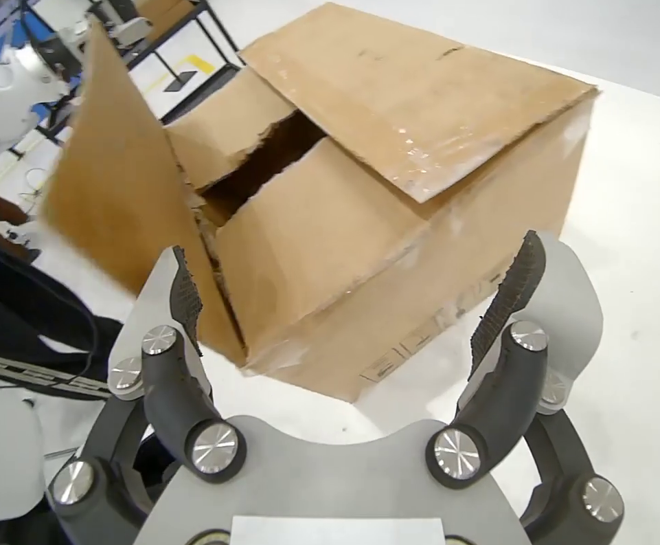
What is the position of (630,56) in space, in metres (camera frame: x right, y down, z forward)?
(1.100, -0.774, 0.978)

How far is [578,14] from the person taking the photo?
115.4cm

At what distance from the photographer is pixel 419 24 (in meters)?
1.620

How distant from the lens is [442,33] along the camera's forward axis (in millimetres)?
1499

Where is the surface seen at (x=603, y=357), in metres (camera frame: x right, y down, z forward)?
(0.210, 0.069, 0.244)

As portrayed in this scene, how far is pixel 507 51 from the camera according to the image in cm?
125.0

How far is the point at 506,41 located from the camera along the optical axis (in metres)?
1.276

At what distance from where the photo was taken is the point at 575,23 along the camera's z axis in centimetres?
114.8

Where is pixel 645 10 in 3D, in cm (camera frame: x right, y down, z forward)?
(126.5, -102.8, 101.2)

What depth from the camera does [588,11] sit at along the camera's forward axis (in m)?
1.134

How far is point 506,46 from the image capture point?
49.81 inches

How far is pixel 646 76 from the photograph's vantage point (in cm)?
92.6
